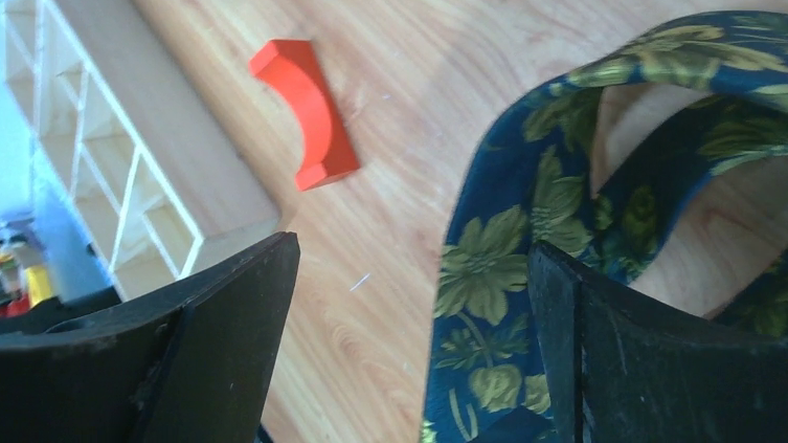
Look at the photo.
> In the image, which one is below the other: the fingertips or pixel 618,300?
In the image, pixel 618,300 is below the fingertips.
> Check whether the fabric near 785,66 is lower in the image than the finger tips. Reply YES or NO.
NO.
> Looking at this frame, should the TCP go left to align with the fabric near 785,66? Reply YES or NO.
NO
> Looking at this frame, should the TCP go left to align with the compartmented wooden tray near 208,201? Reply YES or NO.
YES
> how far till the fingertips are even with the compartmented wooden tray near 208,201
Still 8.5cm.
